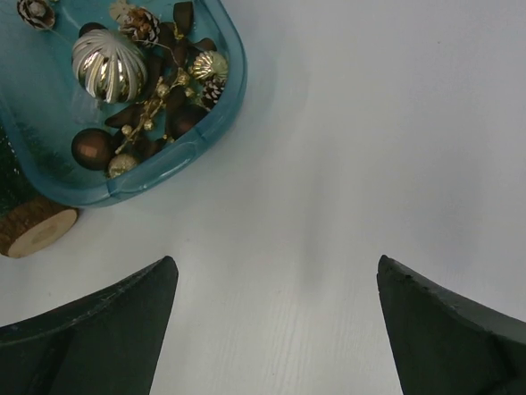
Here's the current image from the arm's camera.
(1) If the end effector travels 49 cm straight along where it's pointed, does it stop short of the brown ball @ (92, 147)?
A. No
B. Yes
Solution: A. No
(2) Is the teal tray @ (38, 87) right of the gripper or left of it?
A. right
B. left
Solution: B. left
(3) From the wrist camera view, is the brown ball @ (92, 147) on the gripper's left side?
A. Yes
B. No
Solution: A. Yes
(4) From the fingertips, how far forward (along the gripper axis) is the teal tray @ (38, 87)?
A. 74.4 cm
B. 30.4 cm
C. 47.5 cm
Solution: B. 30.4 cm
